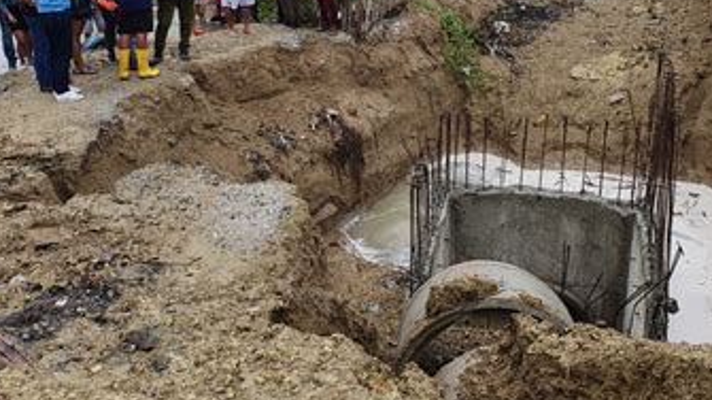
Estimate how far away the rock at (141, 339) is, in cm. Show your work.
Endpoints: (123, 339), (159, 339)
Physical size ≈ 20.5 cm
Size in the image = 159 − 123 = 36 px
Focal length ≈ 790 px
Depth = focal length × physical size ÷ size in the image = 790 × 20.5 ÷ 36 = 449.9 cm
